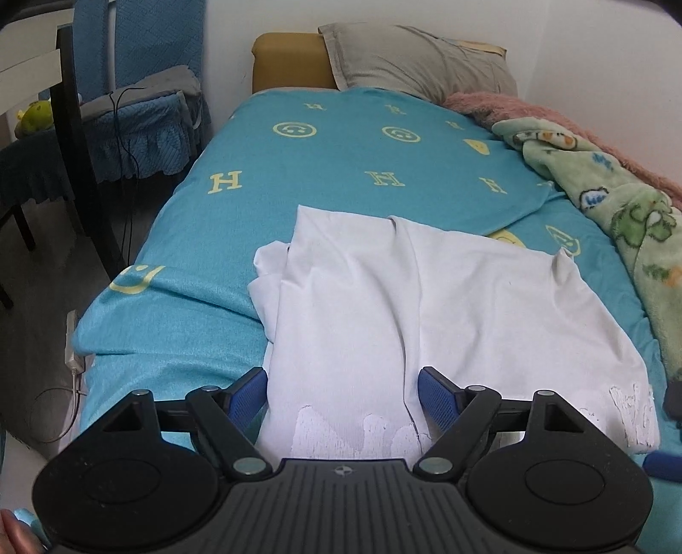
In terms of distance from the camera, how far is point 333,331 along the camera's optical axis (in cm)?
16.7

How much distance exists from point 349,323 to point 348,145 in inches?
15.10

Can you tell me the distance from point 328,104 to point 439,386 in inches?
28.18

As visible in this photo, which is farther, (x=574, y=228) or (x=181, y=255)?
(x=574, y=228)

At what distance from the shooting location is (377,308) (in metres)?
0.183

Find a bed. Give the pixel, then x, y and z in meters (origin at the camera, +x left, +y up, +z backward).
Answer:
(341,171), at (0.005, 0.164, -0.394)

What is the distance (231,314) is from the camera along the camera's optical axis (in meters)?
0.220

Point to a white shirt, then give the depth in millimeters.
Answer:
(426,307), 190 millimeters

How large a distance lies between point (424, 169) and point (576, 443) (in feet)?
1.478

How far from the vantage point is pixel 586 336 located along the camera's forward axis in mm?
190

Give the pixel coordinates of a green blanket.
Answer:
(618,205)

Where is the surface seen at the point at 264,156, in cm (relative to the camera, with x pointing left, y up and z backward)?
(11.5, 19.7, -40.7)

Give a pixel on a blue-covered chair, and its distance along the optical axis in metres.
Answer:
[141, 107], 0.583 metres

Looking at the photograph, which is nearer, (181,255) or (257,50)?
(181,255)

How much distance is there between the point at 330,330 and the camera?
0.168 meters

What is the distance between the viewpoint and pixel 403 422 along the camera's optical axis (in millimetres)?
139

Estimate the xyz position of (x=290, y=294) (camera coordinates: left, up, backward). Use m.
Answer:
(0.032, 0.001, -0.187)

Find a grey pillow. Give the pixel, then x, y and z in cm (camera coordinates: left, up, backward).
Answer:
(418,60), at (-22.0, 71.4, -74.6)

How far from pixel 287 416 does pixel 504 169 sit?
2.074 feet

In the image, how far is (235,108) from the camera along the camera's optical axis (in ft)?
3.251

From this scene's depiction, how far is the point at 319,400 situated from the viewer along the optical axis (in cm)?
14.0

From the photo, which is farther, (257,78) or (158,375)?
(257,78)
